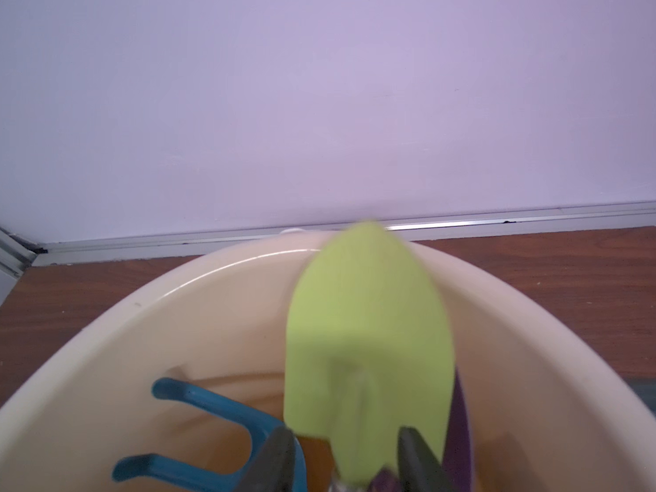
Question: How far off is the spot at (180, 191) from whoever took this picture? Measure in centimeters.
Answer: Roughly 36.1 cm from the viewpoint.

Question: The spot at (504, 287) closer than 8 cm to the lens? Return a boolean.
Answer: False

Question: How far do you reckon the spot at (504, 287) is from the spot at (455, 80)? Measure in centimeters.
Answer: Roughly 21.6 cm in a straight line.

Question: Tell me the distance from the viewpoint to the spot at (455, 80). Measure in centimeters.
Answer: 25.5 cm.

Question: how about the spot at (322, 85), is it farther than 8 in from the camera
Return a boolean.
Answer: True

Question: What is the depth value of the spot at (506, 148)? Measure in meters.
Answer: Looks like 0.297 m.

